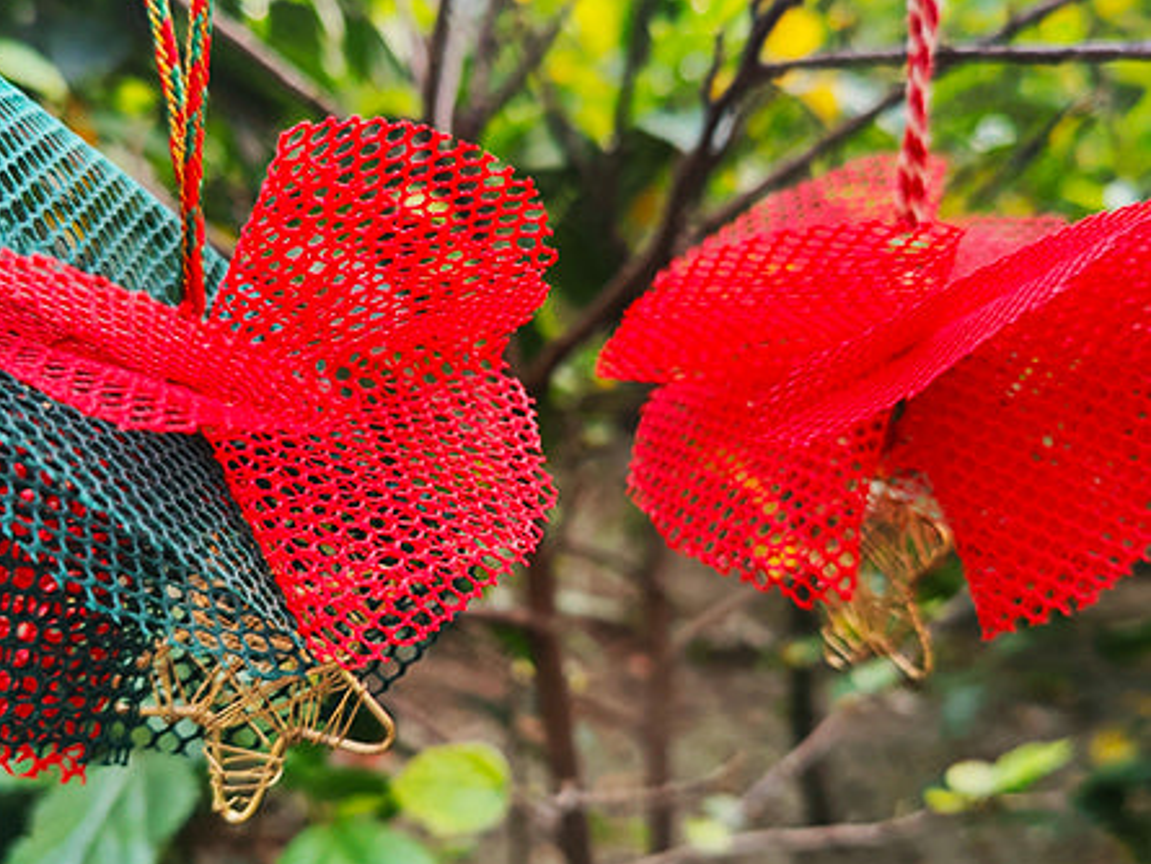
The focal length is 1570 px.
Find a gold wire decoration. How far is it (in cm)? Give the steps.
Pixel: (259, 720)
Opposite edges: (138, 712), (394, 728)
Apparent size = sqrt((394 - 138)**2 + (728 - 712)**2) = 256 px
Real size ~ 4.0 cm
Depth = focal length * real size / apparent size = 1570 * 4.0 / 256 = 24.5 cm
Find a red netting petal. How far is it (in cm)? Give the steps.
Pixel: (779, 303)
Opposite edges: (603, 350), (955, 254)
Apparent size = sqrt((955 - 603)**2 + (350 - 254)**2) = 365 px
Real size ~ 6.6 cm
Depth = focal length * real size / apparent size = 1570 * 6.6 / 365 = 28.4 cm
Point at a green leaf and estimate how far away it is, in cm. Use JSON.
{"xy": [86, 860], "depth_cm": 38.9}
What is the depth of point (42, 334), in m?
0.24
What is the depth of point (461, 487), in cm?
26.0
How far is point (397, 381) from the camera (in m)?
0.27
